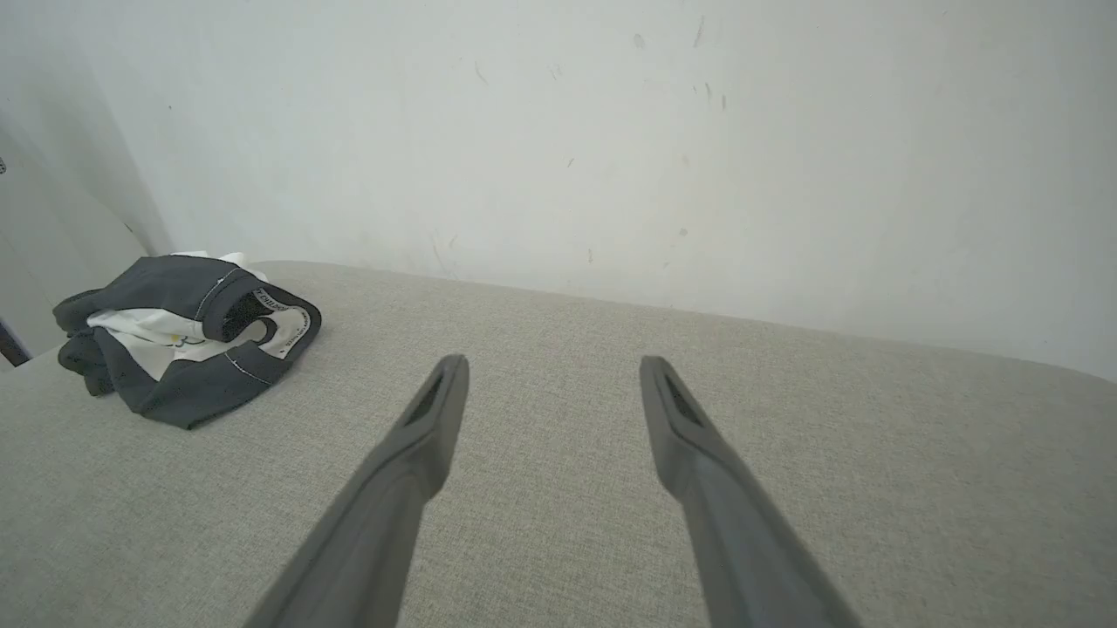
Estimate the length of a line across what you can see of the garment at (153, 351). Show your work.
True size ≈ 17.2 cm
Edges: (87, 389), (273, 286)
Apparent size = √((273 - 87)² + (389 - 286)²) = 213 px
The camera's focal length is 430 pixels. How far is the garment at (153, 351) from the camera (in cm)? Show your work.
Distance = focal length · true size / apparent size = 430 · 17.2 / 213 = 34.7 cm
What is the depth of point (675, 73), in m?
0.45
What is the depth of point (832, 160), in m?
0.44
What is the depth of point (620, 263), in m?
0.58
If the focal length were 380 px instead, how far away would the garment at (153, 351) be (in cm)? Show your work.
Distance = focal length · true size / apparent size = 380 · 17.2 / 213 = 30.7 cm
